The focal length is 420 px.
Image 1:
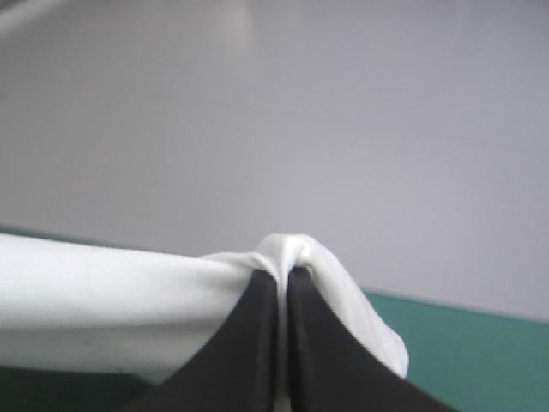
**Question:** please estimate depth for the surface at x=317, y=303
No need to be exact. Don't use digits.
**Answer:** Ninety-five millimetres

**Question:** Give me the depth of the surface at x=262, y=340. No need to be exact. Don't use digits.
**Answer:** Eighty-two millimetres

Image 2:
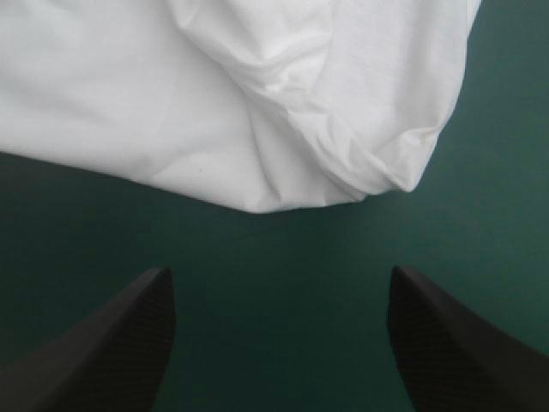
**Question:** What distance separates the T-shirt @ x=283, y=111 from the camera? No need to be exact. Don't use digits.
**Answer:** Two hundred twenty-seven millimetres

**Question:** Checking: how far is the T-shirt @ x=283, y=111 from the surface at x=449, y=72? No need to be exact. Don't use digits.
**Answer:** Eighty-three millimetres

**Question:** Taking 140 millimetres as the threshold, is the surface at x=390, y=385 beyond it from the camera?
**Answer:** Yes

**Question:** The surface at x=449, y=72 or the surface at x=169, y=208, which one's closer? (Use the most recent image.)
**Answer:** The surface at x=449, y=72

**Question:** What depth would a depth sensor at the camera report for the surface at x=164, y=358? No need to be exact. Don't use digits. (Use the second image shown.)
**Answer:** One hundred fourteen millimetres

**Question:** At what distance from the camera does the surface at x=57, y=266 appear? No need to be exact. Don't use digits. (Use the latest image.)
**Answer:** Two hundred forty-nine millimetres

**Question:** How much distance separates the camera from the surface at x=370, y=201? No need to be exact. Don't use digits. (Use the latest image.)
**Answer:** Two hundred thirty-two millimetres

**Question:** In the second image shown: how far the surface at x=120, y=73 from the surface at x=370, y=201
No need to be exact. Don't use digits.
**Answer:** One hundred fifty-one millimetres

